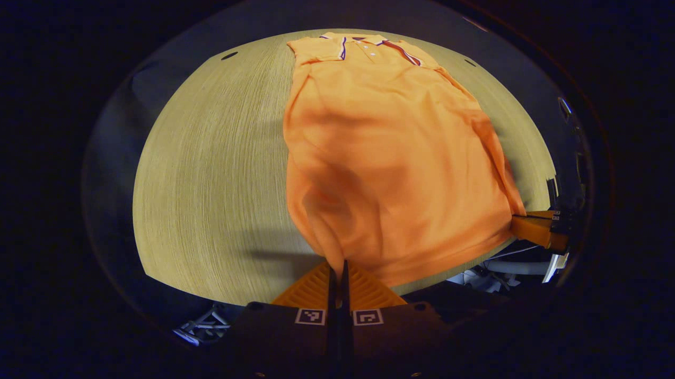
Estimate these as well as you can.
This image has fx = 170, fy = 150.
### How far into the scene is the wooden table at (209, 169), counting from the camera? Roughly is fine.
About 6 in

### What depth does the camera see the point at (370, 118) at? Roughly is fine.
About 6 in

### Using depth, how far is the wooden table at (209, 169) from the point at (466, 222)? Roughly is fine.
About 12 in

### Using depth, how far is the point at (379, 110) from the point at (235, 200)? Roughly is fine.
About 7 in

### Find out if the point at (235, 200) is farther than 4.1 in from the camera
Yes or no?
Yes

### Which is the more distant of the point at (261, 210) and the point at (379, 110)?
The point at (379, 110)

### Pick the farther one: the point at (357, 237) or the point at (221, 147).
The point at (221, 147)

